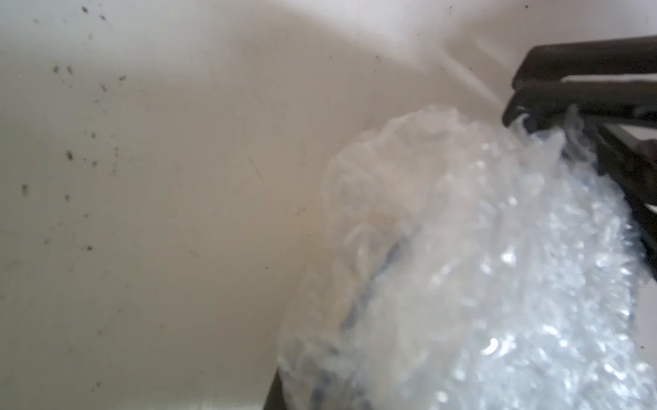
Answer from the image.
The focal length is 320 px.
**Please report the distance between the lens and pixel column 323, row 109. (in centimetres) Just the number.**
11.3

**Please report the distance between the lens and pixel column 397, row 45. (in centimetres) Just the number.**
12.7

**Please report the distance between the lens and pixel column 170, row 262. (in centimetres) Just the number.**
9.4

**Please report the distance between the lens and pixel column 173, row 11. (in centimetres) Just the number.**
8.5

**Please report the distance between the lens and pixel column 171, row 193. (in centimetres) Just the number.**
9.1

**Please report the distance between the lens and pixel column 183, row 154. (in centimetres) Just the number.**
9.1

